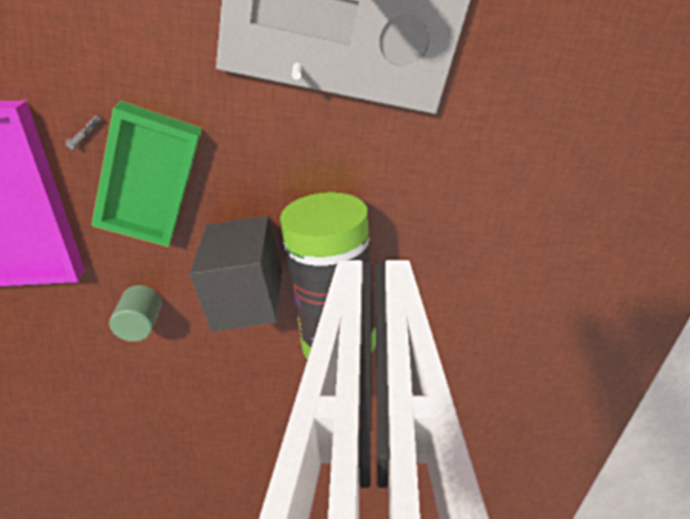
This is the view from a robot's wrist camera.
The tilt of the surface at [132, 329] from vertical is 90 degrees.
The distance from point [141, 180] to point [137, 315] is 9.1 cm.
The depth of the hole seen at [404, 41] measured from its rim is 0.3 cm.
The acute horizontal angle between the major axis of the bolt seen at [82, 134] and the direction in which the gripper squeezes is 39 degrees.
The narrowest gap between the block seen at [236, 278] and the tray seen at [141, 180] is 1.9 cm.
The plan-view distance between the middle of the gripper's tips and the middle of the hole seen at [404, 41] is 3.7 cm.
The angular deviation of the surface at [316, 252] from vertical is 77 degrees.
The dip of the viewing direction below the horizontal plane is 55 degrees.
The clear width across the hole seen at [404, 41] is 2.8 cm.
